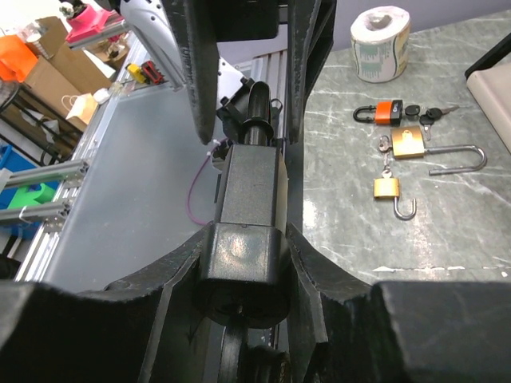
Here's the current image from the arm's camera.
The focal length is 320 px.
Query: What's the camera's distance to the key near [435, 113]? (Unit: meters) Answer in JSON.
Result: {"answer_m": 0.525}
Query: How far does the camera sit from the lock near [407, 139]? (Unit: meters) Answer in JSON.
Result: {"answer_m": 0.514}
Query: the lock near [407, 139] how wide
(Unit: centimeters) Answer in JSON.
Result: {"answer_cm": 4.7}
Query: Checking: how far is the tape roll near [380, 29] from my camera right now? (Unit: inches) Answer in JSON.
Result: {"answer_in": 21.7}
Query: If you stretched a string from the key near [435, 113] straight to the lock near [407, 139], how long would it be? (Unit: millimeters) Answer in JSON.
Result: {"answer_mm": 71}
